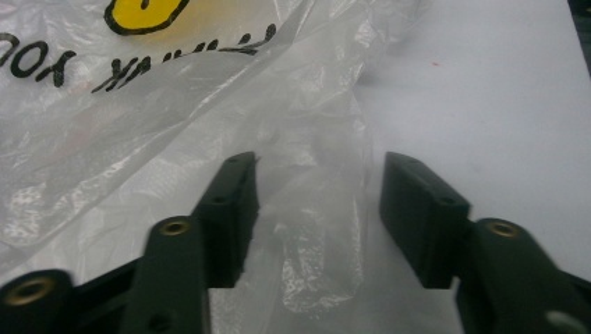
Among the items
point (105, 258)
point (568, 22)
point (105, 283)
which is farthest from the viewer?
point (568, 22)

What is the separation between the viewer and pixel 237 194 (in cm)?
7.7

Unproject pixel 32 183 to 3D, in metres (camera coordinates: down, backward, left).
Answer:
(0.007, -0.129, 0.112)

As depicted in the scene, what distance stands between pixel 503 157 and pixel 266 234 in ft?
0.34

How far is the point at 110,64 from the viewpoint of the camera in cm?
18.1

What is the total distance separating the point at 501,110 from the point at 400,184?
0.278 feet

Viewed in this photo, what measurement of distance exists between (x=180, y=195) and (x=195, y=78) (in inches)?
2.72

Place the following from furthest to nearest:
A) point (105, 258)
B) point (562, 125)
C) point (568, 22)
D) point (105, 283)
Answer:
point (568, 22) → point (562, 125) → point (105, 258) → point (105, 283)

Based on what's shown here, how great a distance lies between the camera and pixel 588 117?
0.422 feet

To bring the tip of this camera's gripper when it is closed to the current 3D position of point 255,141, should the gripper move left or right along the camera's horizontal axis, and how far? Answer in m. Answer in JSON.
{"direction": "left", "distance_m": 0.025}

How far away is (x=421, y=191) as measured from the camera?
0.08 meters

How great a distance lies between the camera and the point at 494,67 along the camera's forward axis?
147 mm

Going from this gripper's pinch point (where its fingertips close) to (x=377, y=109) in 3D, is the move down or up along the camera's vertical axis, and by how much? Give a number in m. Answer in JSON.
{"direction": "up", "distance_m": 0.034}

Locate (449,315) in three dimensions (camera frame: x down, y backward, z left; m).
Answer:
(0.044, -0.089, -0.046)

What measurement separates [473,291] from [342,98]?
93mm

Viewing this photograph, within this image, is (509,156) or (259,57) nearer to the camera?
(509,156)

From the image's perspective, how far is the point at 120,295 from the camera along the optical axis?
62mm

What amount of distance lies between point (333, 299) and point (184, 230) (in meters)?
0.05

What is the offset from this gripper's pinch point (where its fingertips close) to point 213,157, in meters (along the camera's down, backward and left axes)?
(-0.010, -0.015, 0.043)

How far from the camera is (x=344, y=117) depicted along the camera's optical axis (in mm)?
128

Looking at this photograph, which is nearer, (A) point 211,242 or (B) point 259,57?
(A) point 211,242

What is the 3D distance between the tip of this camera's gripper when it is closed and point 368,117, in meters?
0.04

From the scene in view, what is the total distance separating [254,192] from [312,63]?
8.3 centimetres

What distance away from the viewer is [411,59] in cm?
15.9

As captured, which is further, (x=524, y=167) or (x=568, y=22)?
(x=568, y=22)

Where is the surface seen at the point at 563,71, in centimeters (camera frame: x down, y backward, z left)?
(-4.5, -14.2, -12.7)

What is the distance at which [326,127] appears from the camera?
12.6 cm
